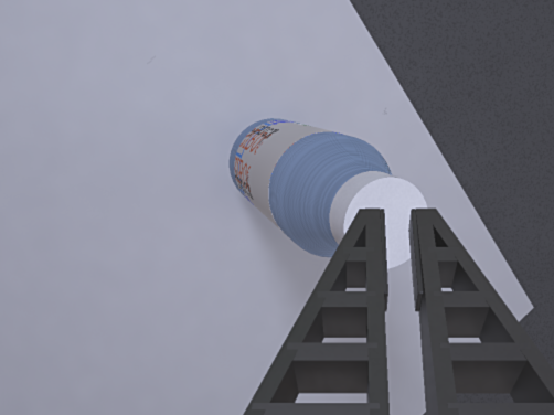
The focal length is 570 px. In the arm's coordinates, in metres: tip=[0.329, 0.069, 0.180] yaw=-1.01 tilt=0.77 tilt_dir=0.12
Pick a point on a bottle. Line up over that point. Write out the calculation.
Bottle: pixel (320, 184)
Spot straight below the gripper: (295, 168)
Offset right in the image ≈ 0.005 m
Offset up in the image ≈ -0.004 m
Image right, in the arm's axes = (cos(yaw), sin(yaw)) = (cos(-1.01), sin(-1.01)) = (0.532, -0.847)
Image up, in the arm's axes = (-sin(yaw), cos(yaw)) = (0.847, 0.532)
Move = offset right * image right + offset up * image up = 0.005 * (0.532, -0.847) + (-0.004) * (0.847, 0.532) = (-0.001, -0.006) m
Goal = tip + move = (0.329, 0.069) + (-0.001, -0.006) = (0.328, 0.063) m
Distance to move = sqrt((-0.001)^2 + (-0.006)^2) = 0.006 m
Lined up to begin with (within 0.02 m)? 0.006 < 0.02, so yes
